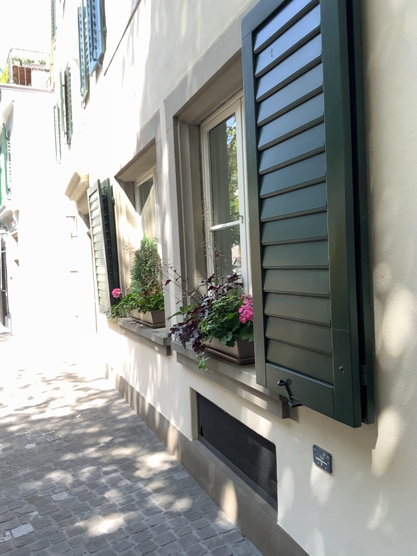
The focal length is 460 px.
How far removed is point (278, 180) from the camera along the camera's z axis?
1.75 meters

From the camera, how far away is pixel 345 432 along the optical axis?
1642 mm

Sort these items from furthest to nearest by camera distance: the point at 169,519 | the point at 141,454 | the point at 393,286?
the point at 141,454 > the point at 169,519 > the point at 393,286

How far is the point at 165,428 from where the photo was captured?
3.71 meters

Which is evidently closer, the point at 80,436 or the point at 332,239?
the point at 332,239

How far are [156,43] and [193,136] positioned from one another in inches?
31.7

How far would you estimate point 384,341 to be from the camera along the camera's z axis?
1.42 m

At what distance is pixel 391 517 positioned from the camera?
1444 millimetres

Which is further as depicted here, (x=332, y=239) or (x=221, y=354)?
(x=221, y=354)

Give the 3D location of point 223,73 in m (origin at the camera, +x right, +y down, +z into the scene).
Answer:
(0.08, -1.08, 2.48)

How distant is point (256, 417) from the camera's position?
7.35ft

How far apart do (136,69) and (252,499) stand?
11.1ft

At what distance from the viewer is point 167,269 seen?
3346 millimetres

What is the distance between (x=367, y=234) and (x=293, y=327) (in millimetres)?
445

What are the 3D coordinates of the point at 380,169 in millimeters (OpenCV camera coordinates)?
(517, -324, 1405)

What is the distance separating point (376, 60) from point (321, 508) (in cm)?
159

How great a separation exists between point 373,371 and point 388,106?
81 cm

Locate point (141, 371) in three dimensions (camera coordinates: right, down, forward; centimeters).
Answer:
(-63, 88, 431)

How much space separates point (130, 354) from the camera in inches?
190

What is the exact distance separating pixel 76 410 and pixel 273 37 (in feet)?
13.5

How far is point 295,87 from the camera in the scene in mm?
1615

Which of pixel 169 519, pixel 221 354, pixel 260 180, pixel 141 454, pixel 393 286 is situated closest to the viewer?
pixel 393 286
